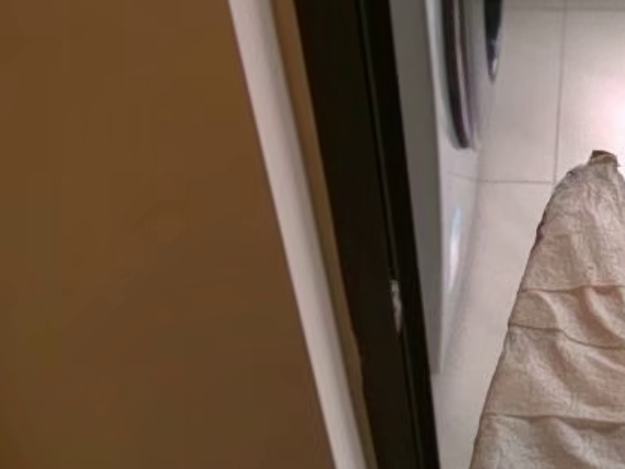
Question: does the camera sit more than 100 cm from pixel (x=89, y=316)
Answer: no

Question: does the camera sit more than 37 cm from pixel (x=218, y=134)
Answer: yes

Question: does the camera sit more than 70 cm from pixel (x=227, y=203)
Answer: no

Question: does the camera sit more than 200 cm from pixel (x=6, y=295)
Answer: no

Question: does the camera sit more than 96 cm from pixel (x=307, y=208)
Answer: no

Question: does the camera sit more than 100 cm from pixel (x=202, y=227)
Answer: no

